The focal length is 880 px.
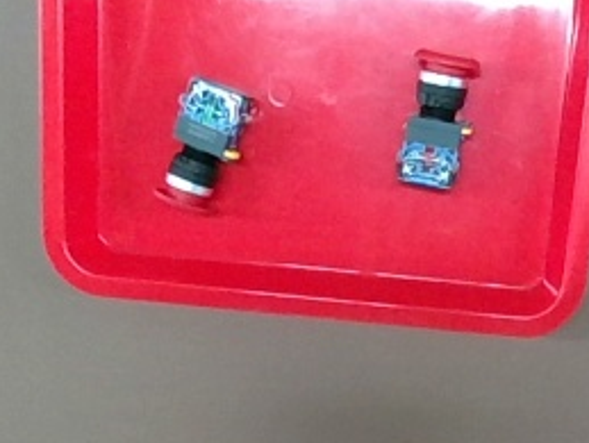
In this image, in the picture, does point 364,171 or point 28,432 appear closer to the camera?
point 364,171

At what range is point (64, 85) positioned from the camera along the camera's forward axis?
21.98 inches

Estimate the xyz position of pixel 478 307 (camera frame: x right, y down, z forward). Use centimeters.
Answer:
(11.4, 5.3, 53.4)

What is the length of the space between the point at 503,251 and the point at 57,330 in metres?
0.298

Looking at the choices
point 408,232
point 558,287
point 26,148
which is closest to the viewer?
point 558,287

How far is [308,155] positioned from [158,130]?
0.312ft

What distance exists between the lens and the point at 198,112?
1.773ft

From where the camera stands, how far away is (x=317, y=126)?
55.9 centimetres

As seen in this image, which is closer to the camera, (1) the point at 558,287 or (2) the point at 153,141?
(1) the point at 558,287

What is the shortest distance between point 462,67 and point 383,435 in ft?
0.798

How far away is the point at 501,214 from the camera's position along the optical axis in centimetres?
54.4

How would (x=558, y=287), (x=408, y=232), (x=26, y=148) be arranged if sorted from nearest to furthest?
1. (x=558, y=287)
2. (x=408, y=232)
3. (x=26, y=148)

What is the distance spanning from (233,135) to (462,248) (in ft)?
0.513

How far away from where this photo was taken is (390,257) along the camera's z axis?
561 millimetres

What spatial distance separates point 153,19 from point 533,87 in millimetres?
234

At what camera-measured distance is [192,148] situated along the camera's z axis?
1.801 feet

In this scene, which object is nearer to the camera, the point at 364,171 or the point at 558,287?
the point at 558,287

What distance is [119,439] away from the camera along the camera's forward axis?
24.09 inches

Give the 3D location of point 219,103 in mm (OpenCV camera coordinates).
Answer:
(-42, -68, 538)

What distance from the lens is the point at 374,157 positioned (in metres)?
0.555

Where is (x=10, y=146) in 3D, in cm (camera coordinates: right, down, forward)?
(-17.7, -4.5, 59.9)

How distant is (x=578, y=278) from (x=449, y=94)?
13.4 centimetres

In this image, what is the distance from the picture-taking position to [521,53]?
0.529 meters
